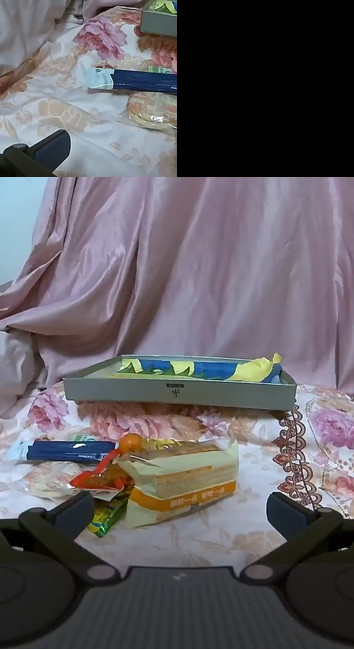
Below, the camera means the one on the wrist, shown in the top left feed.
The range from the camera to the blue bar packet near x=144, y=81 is 0.326 m.
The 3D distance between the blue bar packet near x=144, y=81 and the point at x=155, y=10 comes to 0.285 m.
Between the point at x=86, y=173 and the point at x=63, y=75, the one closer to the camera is the point at x=86, y=173.
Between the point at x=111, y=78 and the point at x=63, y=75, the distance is 0.095 m.
